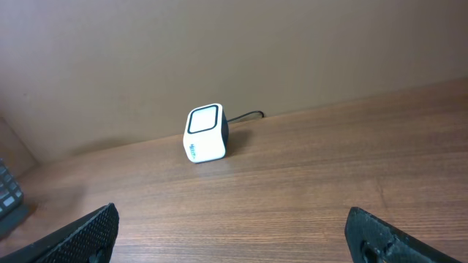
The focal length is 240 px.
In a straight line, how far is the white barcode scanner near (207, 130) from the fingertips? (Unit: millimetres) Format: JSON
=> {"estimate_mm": 421}
